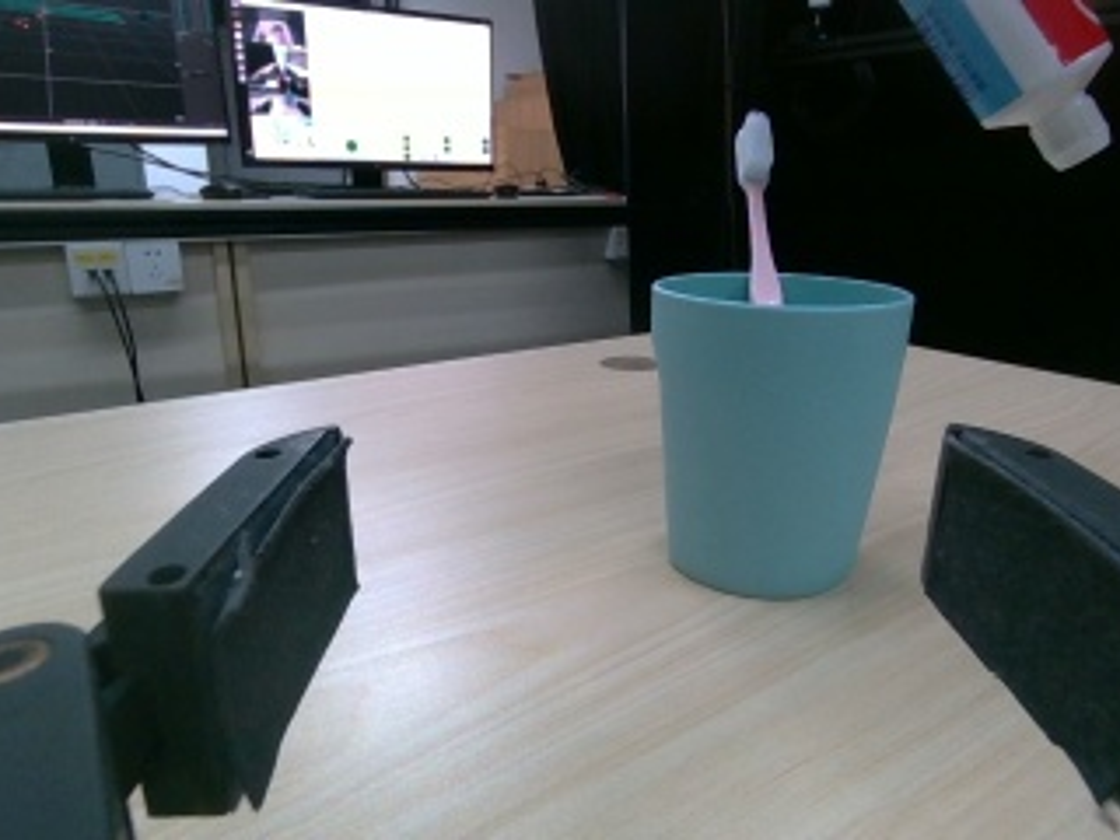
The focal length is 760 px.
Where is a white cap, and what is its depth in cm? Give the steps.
Position in the image: (1069, 124)
Edges: (1056, 108), (1086, 159)
Apparent span = sqrt((1086 - 1056)^2 + (159 - 108)^2) = 59 px
True span: about 1.9 cm
Distance from the camera = focal length * true span / apparent span = 760 * 1.9 / 59 = 24.5 cm
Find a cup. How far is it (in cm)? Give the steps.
Position in the image: (778, 428)
Edges: (663, 435), (883, 435)
Apparent span = 883 - 663 = 220 px
True span: about 7.1 cm
Distance from the camera = focal length * true span / apparent span = 760 * 7.1 / 220 = 24.5 cm
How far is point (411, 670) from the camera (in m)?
0.220
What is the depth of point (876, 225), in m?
1.397
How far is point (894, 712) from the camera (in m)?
0.203
